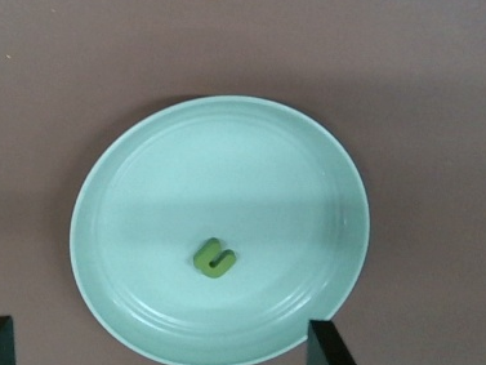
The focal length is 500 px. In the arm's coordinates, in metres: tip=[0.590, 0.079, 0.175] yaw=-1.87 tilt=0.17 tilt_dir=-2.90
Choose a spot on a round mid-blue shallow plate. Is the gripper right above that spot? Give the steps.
Round mid-blue shallow plate: pixel (241, 172)
Where the gripper would land: (156, 174)
Gap right in the picture ≈ 0.057 m
Gap up in the picture ≈ -0.001 m
Picture right, in the arm's axes = (cos(yaw), sin(yaw)) = (cos(-1.87), sin(-1.87)) = (-0.295, -0.956)
Picture up, in the arm's axes = (-sin(yaw), cos(yaw)) = (0.956, -0.295)
Move = gap right * picture right + gap up * picture up = 0.057 * (-0.295, -0.956) + (-0.001) * (0.956, -0.295) = (-0.018, -0.054) m
Goal = tip + move = (0.590, 0.079) + (-0.018, -0.054) = (0.572, 0.025) m
Distance to move = sqrt((-0.018)^2 + (-0.054)^2) = 0.057 m
Lined up (within 0.02 m)? 0.057 >= 0.02, so no
